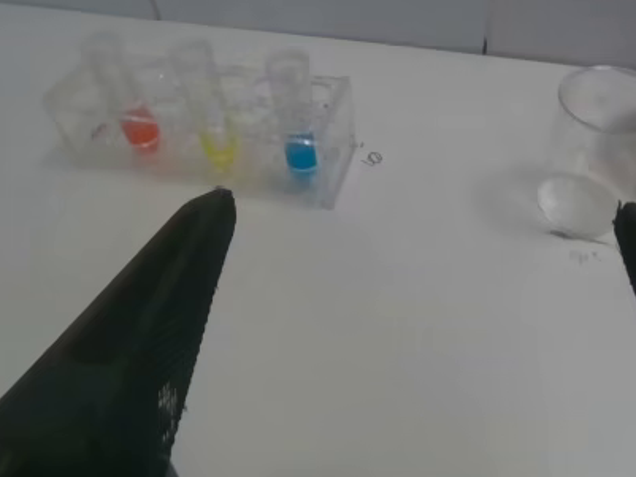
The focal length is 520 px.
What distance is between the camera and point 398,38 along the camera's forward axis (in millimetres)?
571

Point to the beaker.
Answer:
[600, 151]

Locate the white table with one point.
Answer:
[402,341]

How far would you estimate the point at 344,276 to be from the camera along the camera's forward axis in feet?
1.260

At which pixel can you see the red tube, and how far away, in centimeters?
(135,111), 45.9 centimeters

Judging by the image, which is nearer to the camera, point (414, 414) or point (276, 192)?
point (414, 414)

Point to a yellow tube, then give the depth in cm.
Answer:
(211,124), 41.3 cm

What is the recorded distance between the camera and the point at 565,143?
1.113 feet

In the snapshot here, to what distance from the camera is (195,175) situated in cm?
46.9

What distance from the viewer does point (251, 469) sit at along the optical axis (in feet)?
1.008

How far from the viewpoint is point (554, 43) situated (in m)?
0.516

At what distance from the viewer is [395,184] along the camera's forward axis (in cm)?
43.8

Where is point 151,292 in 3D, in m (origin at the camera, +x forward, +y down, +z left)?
(0.092, 0.009, 0.028)

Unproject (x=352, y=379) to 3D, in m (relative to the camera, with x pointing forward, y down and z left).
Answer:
(0.333, 0.091, -0.023)

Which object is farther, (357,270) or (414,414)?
(357,270)

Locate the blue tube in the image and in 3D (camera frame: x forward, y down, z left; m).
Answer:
[297,132], at (0.399, -0.081, 0.014)

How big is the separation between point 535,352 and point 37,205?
0.421 m

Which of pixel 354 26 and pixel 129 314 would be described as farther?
pixel 354 26

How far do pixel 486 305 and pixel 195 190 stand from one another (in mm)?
261

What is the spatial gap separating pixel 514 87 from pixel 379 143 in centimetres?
16.3

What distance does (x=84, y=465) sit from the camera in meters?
0.068

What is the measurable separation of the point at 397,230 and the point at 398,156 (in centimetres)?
8.8
